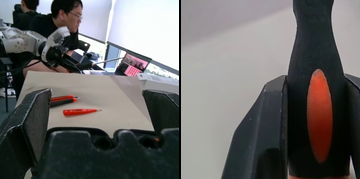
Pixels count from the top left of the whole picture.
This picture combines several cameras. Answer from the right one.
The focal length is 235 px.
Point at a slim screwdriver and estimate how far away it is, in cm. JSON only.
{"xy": [316, 99], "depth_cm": 7.7}
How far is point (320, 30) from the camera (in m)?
0.09
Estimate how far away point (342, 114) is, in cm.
7.8
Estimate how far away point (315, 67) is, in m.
0.08
